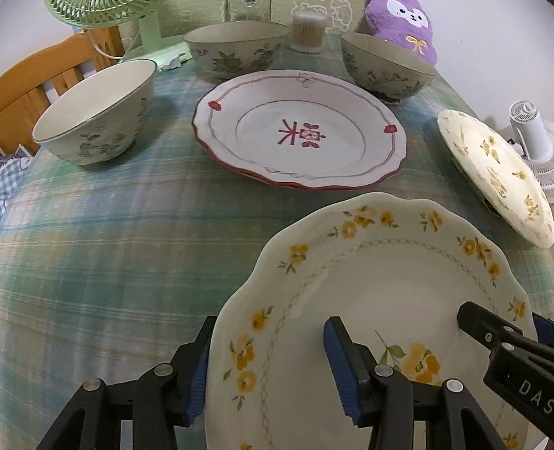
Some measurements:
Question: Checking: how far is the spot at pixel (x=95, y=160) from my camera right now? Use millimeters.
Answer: I'd estimate 166 mm.

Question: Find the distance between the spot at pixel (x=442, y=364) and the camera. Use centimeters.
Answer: The camera is 11.1 cm from the spot at pixel (x=442, y=364).

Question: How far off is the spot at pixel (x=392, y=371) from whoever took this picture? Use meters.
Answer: Looks like 0.068 m.

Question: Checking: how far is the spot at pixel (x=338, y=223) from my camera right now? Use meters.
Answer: It's about 0.129 m away.

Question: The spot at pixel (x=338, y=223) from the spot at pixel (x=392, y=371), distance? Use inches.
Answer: Best guess: 3.1 in.

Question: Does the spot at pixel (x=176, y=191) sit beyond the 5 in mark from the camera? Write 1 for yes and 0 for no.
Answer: 1

